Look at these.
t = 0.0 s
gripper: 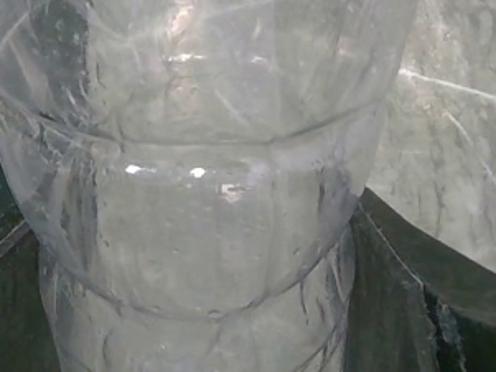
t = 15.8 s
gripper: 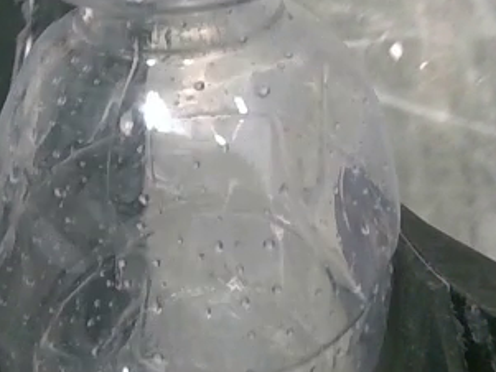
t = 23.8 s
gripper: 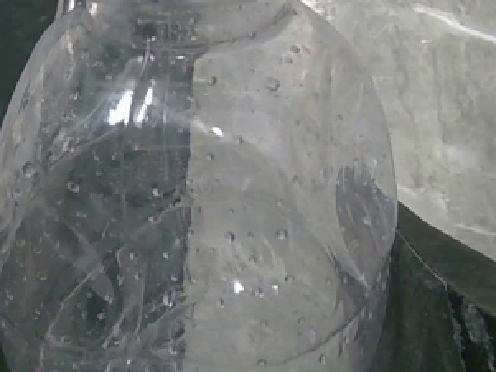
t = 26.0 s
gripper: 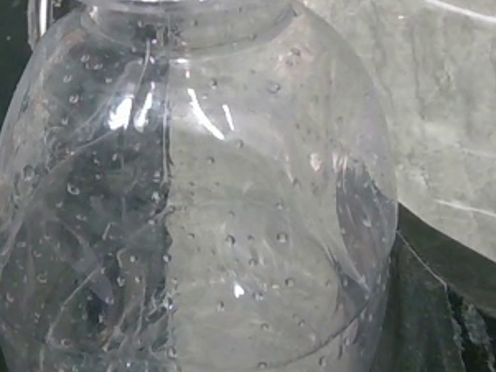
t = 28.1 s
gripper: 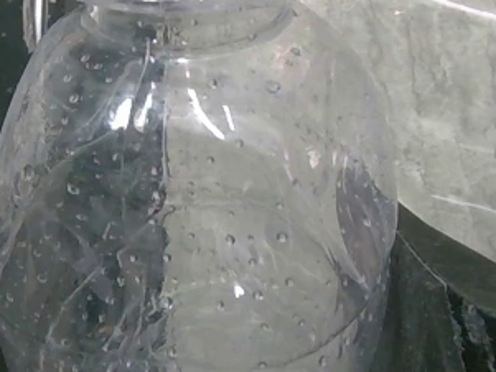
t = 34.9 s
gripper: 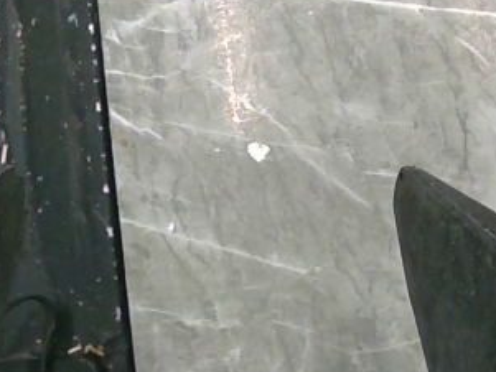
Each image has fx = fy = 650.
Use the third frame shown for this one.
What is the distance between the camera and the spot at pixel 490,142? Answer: 26.4cm
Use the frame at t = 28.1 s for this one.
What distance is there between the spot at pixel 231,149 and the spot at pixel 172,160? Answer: 0.7cm
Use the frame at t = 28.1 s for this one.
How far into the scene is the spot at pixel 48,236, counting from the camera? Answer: 7.9cm
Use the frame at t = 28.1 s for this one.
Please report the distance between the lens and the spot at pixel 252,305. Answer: 7.8cm
